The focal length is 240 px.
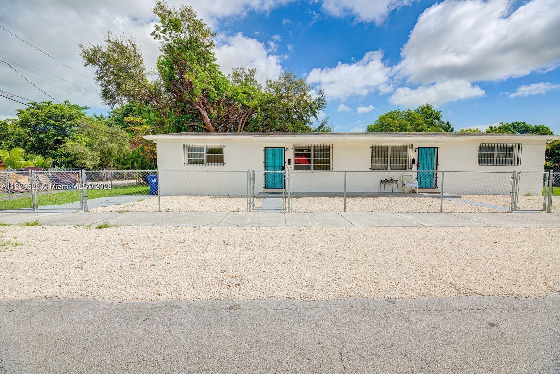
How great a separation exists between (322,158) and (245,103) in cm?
1040

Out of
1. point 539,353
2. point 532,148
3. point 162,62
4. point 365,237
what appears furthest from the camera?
point 162,62

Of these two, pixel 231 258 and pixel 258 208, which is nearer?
pixel 231 258

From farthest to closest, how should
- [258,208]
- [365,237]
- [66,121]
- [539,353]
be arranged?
[66,121] → [258,208] → [365,237] → [539,353]

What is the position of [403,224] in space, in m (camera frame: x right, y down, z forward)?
(3.14, 0.96, 6.18)

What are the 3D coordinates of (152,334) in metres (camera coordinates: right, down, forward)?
(-1.13, 1.31, 2.14)

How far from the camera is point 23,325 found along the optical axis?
226 centimetres

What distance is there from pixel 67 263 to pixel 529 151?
17467 mm

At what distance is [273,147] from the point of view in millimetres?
11758

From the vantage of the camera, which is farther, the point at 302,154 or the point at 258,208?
the point at 302,154

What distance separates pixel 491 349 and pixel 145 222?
688cm

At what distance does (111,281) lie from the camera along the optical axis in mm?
3150

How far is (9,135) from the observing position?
2755 cm

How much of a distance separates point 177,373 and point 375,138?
11.4 metres

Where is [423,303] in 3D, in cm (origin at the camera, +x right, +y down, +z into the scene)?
(157, 127, 265)

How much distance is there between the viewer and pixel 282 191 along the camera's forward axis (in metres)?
11.9

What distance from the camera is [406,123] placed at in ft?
93.5

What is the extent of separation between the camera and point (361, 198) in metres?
10.7

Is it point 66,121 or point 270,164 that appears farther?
point 66,121

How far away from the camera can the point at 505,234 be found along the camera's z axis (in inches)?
208

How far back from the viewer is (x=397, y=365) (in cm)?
178

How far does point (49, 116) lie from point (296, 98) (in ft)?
94.7

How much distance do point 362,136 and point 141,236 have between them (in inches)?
385
